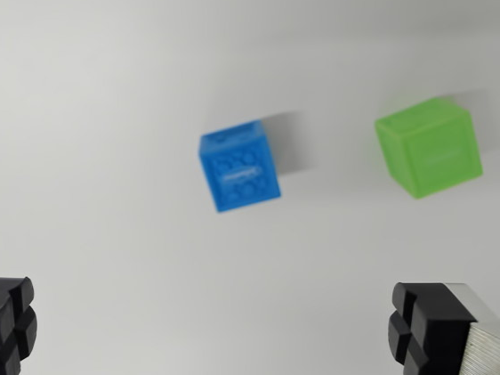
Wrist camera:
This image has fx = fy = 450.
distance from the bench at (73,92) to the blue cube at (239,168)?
15.7 cm

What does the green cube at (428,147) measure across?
7.3 cm

